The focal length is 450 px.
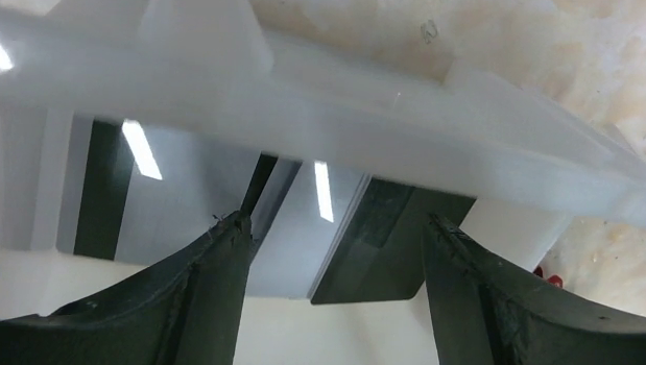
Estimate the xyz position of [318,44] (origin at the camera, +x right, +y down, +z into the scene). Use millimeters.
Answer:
(-1, -43, 139)

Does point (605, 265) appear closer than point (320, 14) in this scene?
No

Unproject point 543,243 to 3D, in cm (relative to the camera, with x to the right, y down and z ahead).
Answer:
(8.4, 2.3, 17.1)

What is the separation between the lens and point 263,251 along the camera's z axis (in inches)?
7.18

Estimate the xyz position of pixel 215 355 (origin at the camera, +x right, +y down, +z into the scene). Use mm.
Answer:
(-26, 42, 111)

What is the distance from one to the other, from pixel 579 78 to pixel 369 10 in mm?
93

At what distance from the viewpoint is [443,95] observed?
0.483ft

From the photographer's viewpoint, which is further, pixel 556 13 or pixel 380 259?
pixel 380 259

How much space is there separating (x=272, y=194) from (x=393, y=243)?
0.204 feet

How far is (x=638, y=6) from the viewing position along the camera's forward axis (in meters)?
0.16

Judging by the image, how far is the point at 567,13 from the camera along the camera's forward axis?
6.01 inches

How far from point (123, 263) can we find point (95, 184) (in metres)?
0.04

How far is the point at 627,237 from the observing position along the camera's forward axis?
0.24 meters

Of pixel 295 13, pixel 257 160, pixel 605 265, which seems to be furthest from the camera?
pixel 605 265

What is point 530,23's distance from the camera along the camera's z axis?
0.15 m

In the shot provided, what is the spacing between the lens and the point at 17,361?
0.05 m

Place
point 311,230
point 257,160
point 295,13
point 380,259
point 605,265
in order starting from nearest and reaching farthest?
1. point 295,13
2. point 257,160
3. point 311,230
4. point 380,259
5. point 605,265

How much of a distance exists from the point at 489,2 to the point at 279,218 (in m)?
0.11

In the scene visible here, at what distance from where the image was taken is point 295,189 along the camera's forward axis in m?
0.17

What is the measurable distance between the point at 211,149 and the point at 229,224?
3.0 centimetres

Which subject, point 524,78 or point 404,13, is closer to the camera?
point 404,13

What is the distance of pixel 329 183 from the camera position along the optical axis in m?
0.17

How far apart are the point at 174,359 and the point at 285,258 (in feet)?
0.34
